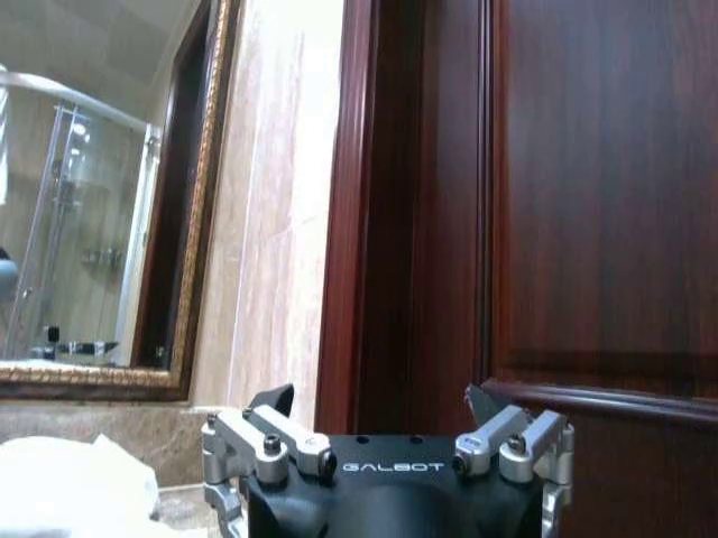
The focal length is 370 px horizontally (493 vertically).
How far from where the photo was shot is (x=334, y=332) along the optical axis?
522mm

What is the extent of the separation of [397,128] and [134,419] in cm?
63.0

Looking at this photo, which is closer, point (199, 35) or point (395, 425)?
point (395, 425)

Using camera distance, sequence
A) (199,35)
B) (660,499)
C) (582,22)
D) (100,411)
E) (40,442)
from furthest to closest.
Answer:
(199,35) > (100,411) > (40,442) > (582,22) > (660,499)

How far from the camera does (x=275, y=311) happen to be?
28.22 inches

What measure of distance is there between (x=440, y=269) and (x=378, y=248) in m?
0.09

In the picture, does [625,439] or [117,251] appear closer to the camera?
[625,439]

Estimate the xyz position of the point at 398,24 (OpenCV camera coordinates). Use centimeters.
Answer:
(5.9, -31.7, 61.2)

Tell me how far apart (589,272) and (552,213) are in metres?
0.07

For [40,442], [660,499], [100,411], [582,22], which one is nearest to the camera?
[660,499]

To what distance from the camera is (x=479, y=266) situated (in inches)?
19.09

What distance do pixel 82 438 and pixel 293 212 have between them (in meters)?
0.48

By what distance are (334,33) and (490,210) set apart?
0.40m

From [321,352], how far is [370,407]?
0.09m

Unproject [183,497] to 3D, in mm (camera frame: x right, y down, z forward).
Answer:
(-337, 311, 678)

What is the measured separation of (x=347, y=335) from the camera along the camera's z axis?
0.51 m

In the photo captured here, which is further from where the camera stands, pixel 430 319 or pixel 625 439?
pixel 430 319

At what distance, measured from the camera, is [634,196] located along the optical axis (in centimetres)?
36.0

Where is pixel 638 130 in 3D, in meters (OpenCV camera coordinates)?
(0.277, -0.110, 0.366)

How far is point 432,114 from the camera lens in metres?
0.60

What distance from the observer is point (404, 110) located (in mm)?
598

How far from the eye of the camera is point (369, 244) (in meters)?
0.53

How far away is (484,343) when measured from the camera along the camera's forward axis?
0.46 metres
